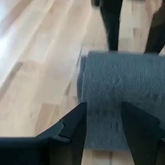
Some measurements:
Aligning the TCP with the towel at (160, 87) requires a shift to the right.
